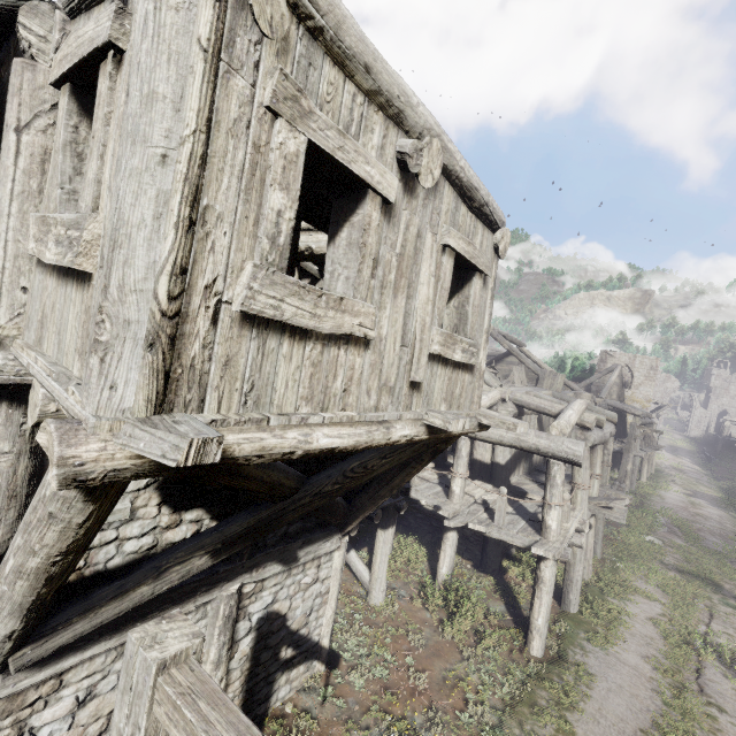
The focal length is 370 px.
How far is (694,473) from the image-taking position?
36688 mm

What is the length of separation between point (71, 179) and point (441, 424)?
3.84 m

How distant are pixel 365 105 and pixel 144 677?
397cm

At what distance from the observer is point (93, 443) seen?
168 centimetres

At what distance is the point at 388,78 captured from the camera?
9.59 ft

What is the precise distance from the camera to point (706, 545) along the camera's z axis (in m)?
16.8

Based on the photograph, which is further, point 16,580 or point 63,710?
point 63,710

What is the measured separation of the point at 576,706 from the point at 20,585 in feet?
29.8

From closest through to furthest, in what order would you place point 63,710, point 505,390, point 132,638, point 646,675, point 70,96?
point 132,638 < point 70,96 < point 63,710 < point 646,675 < point 505,390

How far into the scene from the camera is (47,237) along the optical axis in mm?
2539

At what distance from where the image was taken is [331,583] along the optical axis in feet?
22.7

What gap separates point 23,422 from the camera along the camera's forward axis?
311 cm

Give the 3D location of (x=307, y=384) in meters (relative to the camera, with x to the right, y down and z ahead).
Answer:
(-0.46, 0.13, 2.80)

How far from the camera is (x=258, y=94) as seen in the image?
2.17m

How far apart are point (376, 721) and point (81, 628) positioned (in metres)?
5.54

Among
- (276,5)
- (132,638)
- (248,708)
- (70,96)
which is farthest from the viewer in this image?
(248,708)

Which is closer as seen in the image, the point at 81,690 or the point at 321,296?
the point at 321,296

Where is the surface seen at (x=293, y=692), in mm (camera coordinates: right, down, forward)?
(-1329, 5821, 6594)

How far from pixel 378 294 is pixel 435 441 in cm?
268

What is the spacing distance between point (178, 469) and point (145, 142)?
1.67 meters

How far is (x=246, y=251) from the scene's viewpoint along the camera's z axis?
7.41ft

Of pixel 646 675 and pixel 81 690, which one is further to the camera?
pixel 646 675

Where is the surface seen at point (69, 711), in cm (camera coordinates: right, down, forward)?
(-304, 349, 375)
